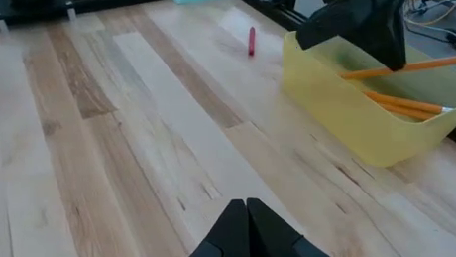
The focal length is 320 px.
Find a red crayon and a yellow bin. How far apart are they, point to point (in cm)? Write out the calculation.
Red crayon: pixel (252, 32), depth ≈ 51.8 cm
Yellow bin: pixel (386, 137), depth ≈ 29.8 cm
Difference in the image plane ≈ 20.9 cm
Depth difference = 51.8 − 29.8 = 22.0 cm
Distance = √(difference in the image plane² + depth difference²) = √(20.9² + 22.0²) = 30.3 cm
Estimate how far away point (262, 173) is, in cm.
32.1
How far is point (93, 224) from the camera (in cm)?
27.4
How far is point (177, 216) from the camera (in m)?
0.283
